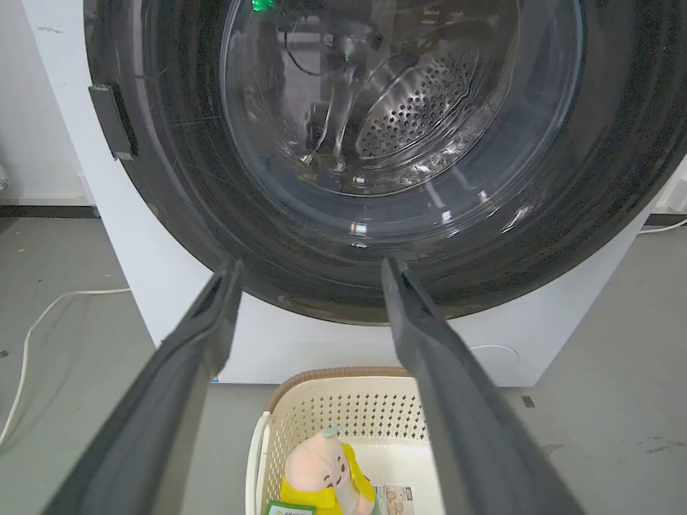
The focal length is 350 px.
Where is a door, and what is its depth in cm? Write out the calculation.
Location: (640, 178)
Edges: (122, 162), (679, 162)
Size in pixels = 679 - 122 = 557 px
True size ~ 47.0 cm
Depth = focal length * true size / size in pixels = 350 * 47.0 / 557 = 29.5 cm
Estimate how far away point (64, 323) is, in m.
0.716
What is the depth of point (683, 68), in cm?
23.9
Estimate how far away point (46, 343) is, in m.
0.675
